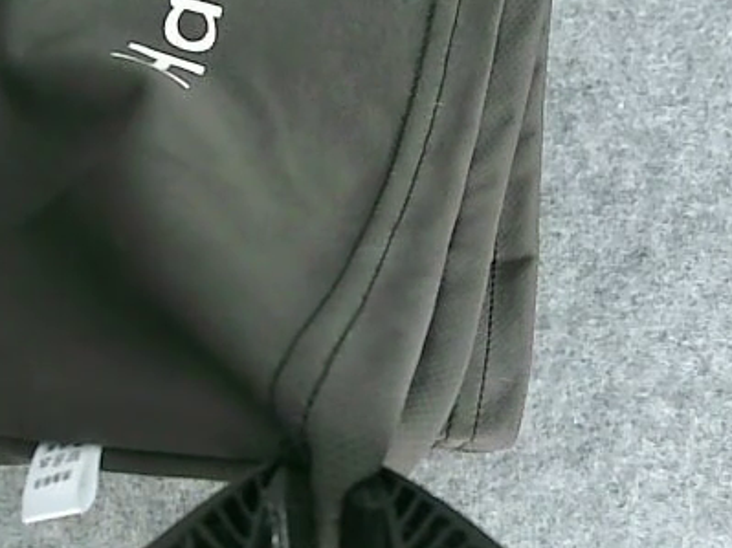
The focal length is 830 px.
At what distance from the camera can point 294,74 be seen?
0.19 metres

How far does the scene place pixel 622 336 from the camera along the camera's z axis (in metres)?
0.23

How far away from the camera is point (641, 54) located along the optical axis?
0.23 metres

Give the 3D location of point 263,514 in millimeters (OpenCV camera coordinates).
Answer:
(-14, 33, 114)

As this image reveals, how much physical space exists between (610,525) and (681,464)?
0.03 meters

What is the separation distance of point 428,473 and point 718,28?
147mm

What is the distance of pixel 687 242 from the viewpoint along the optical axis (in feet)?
0.75

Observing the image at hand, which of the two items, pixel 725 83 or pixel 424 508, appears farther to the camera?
pixel 725 83

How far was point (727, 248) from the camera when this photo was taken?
0.23 metres

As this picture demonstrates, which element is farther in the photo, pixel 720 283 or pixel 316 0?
pixel 720 283

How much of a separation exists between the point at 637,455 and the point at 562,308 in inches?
1.83

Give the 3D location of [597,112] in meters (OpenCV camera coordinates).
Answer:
(0.064, -0.044, 0.229)

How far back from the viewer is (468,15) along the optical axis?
193mm

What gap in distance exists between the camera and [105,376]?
182 millimetres

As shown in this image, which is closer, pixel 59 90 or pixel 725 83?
pixel 59 90

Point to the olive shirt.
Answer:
[107,206]

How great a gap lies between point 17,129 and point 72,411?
0.211 feet

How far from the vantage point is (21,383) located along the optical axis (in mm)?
184
